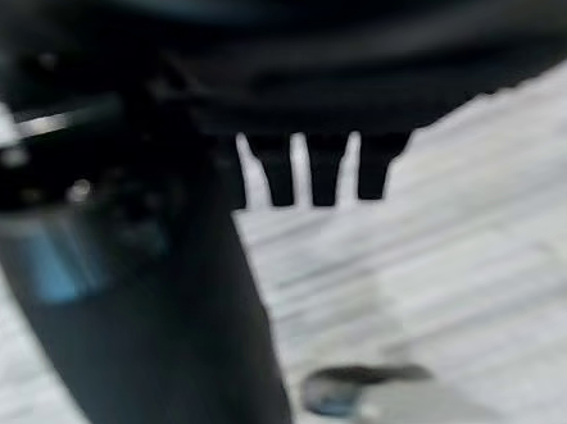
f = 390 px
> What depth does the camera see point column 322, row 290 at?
603 mm
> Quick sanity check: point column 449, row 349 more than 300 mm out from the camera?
yes
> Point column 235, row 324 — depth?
74 mm
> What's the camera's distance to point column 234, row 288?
74 mm
